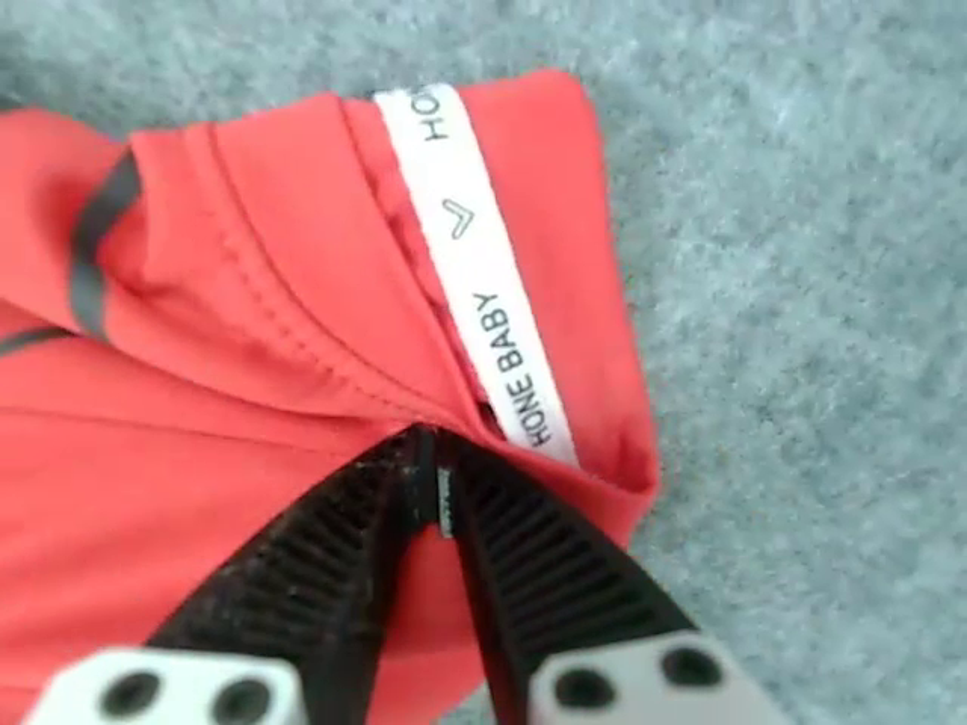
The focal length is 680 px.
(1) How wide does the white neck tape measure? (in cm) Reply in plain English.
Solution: Maybe 1.2 cm.
